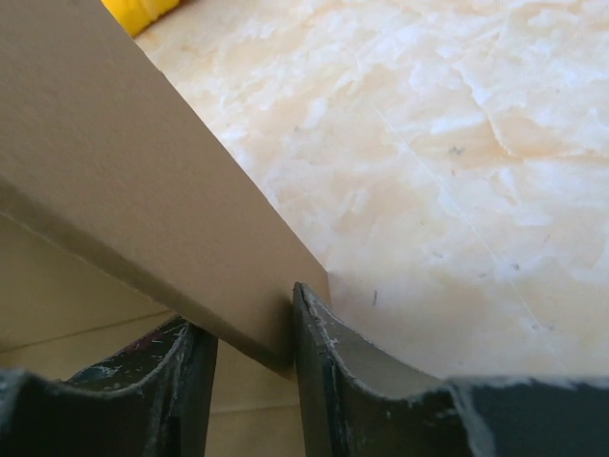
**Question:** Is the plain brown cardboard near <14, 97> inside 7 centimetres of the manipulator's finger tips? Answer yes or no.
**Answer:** No.

